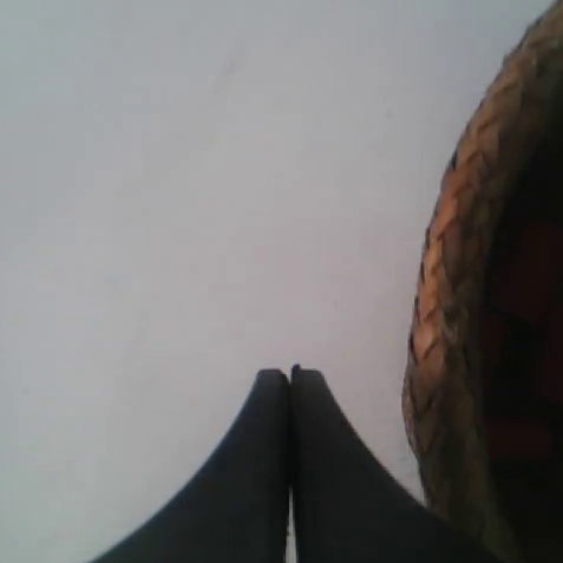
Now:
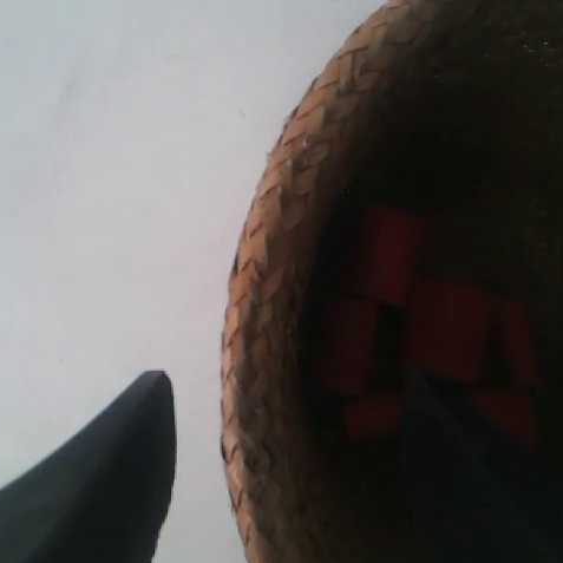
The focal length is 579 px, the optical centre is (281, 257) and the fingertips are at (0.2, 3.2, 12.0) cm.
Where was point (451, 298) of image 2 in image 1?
out of view
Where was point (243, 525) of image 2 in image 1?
[428, 431]
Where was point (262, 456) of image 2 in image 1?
[461, 360]
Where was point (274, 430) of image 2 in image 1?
[471, 342]
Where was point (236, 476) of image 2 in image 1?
[429, 374]
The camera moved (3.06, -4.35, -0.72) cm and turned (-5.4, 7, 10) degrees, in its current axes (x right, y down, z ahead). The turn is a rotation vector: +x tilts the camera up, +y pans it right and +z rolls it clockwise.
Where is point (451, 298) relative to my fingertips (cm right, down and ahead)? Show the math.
Match in image 1: out of view, so can't triangulate
Depth by eye ~ 34.1 cm
Right of the camera = (x - centre x) * depth / focal length = (451 - 281) * 34.1 / 579 = 10.0 cm
Down from the camera = (y - centre y) * depth / focal length = (298 - 257) * 34.1 / 579 = 2.4 cm
Offset = (right, down, depth) - fingertips = (10.0, 2.4, 34.1) - (0.2, 3.2, 12.0) = (9.8, -0.8, 22.1) cm
If I closed now, would that point be between the fingertips? no
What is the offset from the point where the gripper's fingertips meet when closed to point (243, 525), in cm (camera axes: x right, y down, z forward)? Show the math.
Match in image 1: (428, 431)
Lens distortion: small
Corrected for the turn = (428, 431) rotated by (5.4, -7, -10) degrees = (374, 349)
Parallax in y = 349 - 525 = -176 px
Pixels from centre = 349 - 257 = 92 px
Depth = (focal length * move down - pixels from centre * move ahead) / parallax = (579 * (-4.35) - 92 * (-0.72)) / (-176) = (-2518.65 - (-66.24)) / (-176) = -2452.41 / (-176) = 13.9 cm
Right of the camera = (x - centre x) * depth / focal length = (243 - 281) * 13.9 / 579 = -0.9 cm
Down from the camera = (y - centre y) * depth / focal length = (525 - 257) * 13.9 / 579 = 6.4 cm
Offset = (right, down, depth) - fingertips = (-0.9, 6.4, 13.9) - (0.2, 3.2, 12.0) = (-1.1, 3.2, 1.9) cm
If I closed now, would that point be between the fingertips? no
